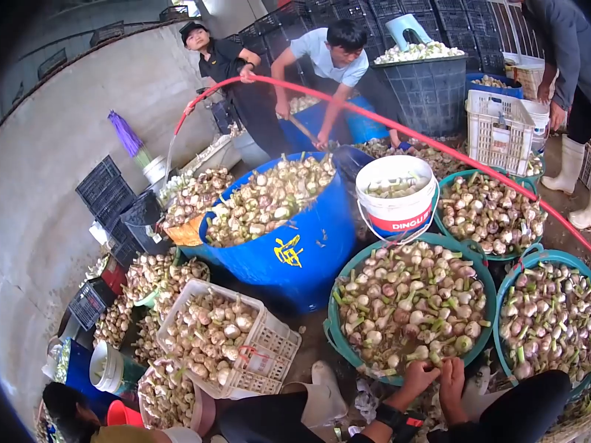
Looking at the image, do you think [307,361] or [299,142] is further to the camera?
[299,142]

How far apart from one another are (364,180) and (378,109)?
1076mm

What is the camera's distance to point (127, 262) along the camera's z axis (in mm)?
1569

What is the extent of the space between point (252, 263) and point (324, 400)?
0.467 meters

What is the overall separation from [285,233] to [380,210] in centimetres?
34.1

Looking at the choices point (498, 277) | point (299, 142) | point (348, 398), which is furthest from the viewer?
point (299, 142)

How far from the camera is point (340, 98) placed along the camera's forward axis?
3.767 feet

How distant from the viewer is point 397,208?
0.720 metres

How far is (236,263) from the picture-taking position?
0.734 metres

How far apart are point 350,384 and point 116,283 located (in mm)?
1883

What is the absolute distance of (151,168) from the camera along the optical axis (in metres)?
1.735

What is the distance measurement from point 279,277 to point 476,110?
150.0cm

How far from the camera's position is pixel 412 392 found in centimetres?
29.2

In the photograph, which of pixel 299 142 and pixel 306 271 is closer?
pixel 306 271

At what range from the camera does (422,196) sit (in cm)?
70.3

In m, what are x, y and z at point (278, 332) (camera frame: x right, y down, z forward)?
(-0.065, 0.385, 0.723)

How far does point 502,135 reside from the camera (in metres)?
0.643

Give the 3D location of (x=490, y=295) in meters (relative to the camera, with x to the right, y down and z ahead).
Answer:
(0.565, 0.208, 0.453)

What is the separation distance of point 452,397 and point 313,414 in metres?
0.318

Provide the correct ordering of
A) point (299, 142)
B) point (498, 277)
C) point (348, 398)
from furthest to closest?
point (299, 142), point (498, 277), point (348, 398)

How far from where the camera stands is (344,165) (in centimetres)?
135.4

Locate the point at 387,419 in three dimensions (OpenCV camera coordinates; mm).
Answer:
(154, 348, 261)
